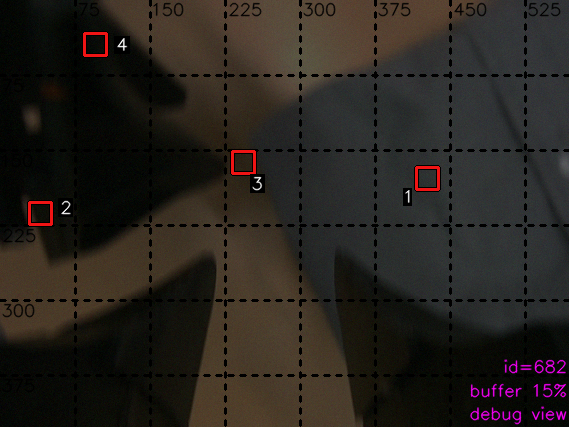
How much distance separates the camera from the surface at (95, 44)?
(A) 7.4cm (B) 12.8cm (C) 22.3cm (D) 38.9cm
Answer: A
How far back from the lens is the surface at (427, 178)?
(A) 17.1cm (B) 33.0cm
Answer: A
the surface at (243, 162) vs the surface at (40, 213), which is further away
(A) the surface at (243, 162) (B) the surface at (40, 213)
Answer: A
